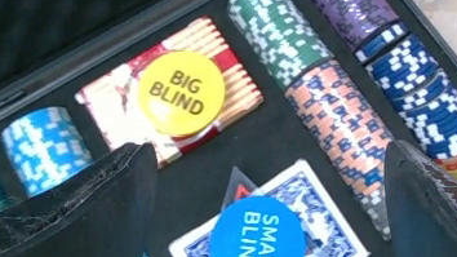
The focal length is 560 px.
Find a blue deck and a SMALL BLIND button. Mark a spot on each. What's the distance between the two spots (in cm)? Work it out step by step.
Blue deck: pixel (329, 231), depth: about 30.8 cm
SMALL BLIND button: pixel (257, 243), depth: about 28.8 cm
Difference in the image plane: about 3.9 cm
Depth difference = 30.8 - 28.8 = 2.0 cm
Straight-line distance = sqrt(difference in the image plane^2 + depth difference^2) = sqrt(3.9^2 + 2.0^2) = 4.4 cm
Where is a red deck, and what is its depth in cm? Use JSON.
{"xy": [118, 113], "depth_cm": 32.5}
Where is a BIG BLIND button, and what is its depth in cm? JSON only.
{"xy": [180, 92], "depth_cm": 31.4}
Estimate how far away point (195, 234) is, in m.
0.306
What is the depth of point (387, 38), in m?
0.339
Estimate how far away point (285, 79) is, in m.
0.333
